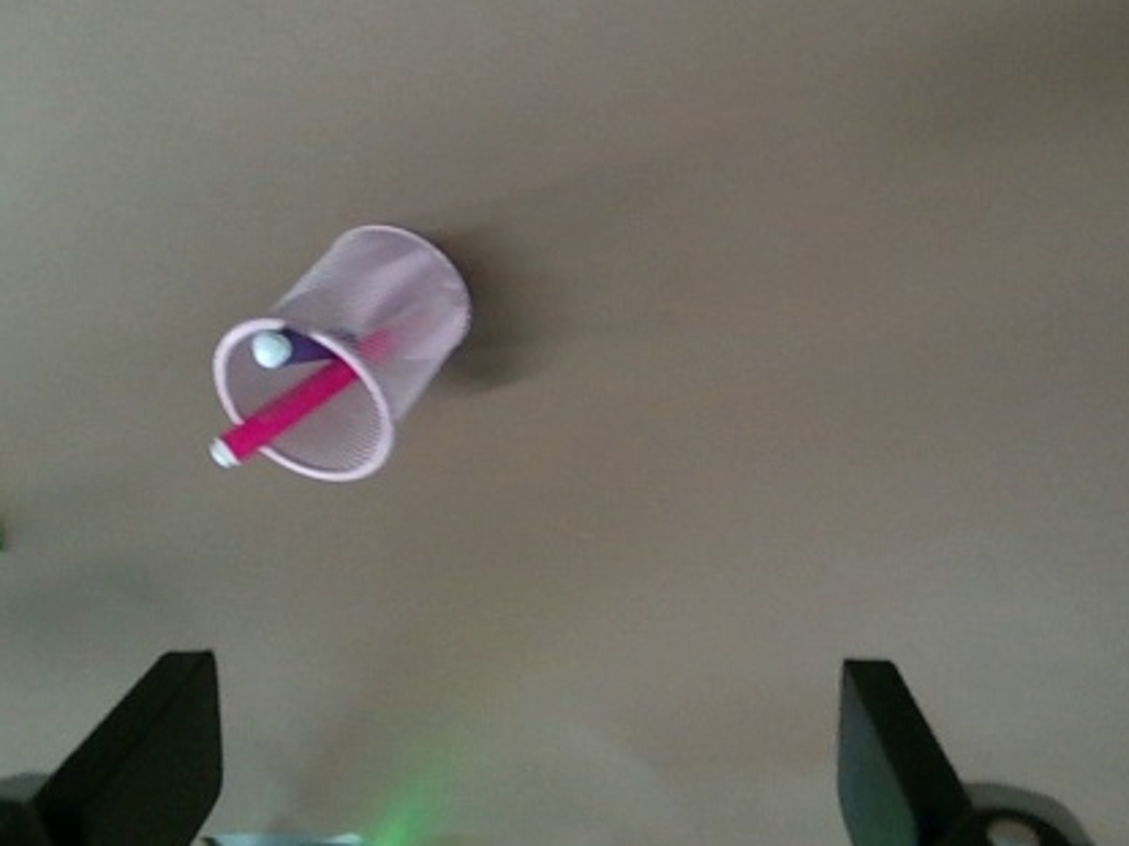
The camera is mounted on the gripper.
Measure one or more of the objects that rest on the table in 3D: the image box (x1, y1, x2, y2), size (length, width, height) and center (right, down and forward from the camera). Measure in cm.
- pink pen holder cup: [212, 226, 471, 481], [8.9, 8.7, 9.3], [-10.0, -3.8, 51.7] cm

